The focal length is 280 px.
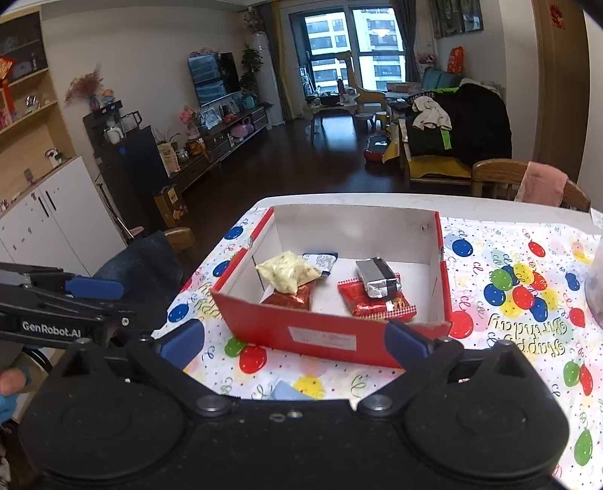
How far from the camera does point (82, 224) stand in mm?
1526

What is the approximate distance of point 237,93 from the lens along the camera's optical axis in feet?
12.416

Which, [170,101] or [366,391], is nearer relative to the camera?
[366,391]

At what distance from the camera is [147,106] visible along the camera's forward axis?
2282mm

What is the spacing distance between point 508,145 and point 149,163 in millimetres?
2862

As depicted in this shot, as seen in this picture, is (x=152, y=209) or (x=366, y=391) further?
(x=152, y=209)

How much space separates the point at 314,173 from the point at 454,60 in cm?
206.7

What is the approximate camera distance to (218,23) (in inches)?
118.34

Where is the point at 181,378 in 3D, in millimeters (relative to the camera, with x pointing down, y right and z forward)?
(32, -30, 65)

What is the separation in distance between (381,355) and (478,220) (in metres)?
0.408

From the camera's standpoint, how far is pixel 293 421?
5.1 cm

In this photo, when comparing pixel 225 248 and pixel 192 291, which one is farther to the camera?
pixel 225 248

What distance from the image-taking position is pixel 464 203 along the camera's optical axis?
0.571 metres

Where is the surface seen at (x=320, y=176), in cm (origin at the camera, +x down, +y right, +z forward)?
(-75.8, 22.6, 256.5)

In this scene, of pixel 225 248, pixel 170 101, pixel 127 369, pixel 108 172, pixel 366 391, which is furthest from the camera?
pixel 170 101

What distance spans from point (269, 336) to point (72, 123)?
8.119ft

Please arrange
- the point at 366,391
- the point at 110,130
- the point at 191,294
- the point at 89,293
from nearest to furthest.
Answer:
the point at 89,293 < the point at 366,391 < the point at 191,294 < the point at 110,130

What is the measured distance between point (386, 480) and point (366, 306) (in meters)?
0.345

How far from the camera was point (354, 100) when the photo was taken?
10.816 feet

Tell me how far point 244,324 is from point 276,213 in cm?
21.3

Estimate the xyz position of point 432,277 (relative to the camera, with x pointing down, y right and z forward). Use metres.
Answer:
(0.031, 0.205, 0.388)

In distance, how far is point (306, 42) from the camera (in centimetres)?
395.2

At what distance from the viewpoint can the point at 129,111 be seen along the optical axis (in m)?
2.084
